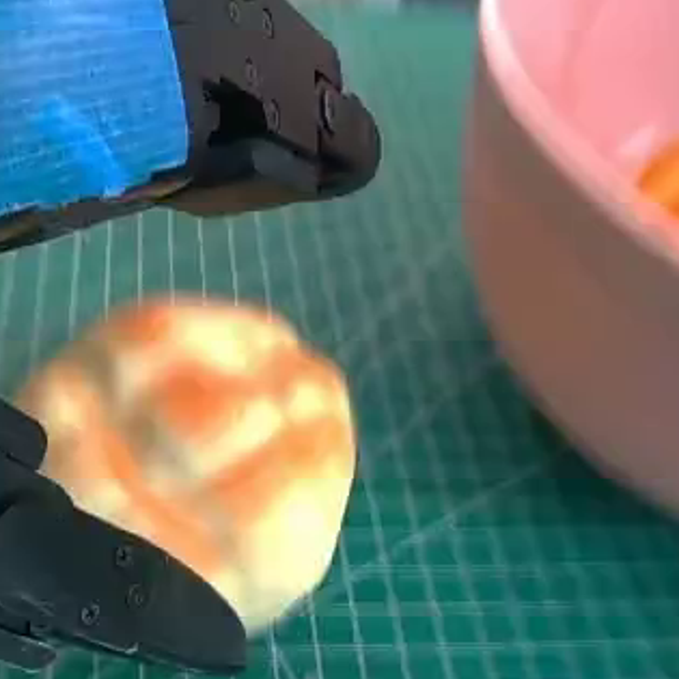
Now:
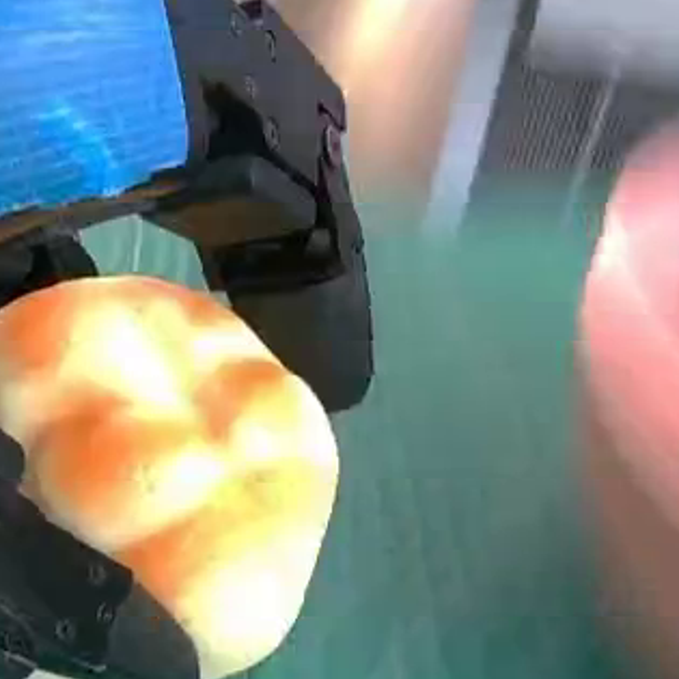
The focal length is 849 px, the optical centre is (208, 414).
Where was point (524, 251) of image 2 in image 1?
[420, 74]
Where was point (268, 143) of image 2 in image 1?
on the gripper
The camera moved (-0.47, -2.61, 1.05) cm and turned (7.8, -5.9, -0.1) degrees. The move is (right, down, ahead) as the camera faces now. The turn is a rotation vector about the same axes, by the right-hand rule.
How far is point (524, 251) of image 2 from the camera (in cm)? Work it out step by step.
Match in image 1: (420, 74)
Lens distortion: small
With the camera's turn undone = (420, 74) rotated by (-7.8, 5.9, 0.1) degrees = (505, 194)
Disparity in y = 194 - 251 = -57 px
Pixels from centre = 194 - 414 = -220 px
Depth = (focal length * move down - pixels from centre * move ahead) / disparity = (849 * (-2.61) - (-220) * 1.05) / (-57) = (-2215.89 - (-231)) / (-57) = -1984.89 / (-57) = 34.8 cm
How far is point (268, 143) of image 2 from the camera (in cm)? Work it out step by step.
Match in image 1: it moves with the camera, so can't triangulate
Depth ≈ 11.0 cm
